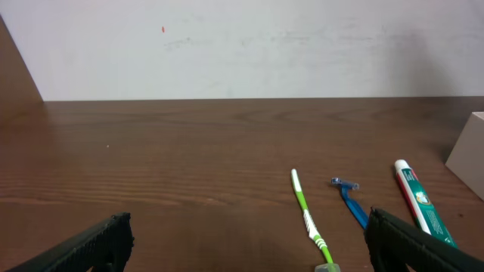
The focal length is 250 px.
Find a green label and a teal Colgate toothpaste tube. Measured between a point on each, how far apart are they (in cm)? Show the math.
Green label: pixel (439, 231), depth ~ 26.3 cm
Teal Colgate toothpaste tube: pixel (427, 218), depth ~ 27.5 cm
Difference in the image plane ~ 1.1 cm
Depth difference = 27.5 - 26.3 = 1.2 cm
Distance = sqrt(difference in the image plane**2 + depth difference**2) = sqrt(1.1**2 + 1.2**2) = 1.6 cm
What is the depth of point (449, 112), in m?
0.530
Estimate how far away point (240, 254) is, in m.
0.261
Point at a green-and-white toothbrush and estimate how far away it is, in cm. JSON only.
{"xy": [308, 220], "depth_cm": 28.7}
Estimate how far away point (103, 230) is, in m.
0.078
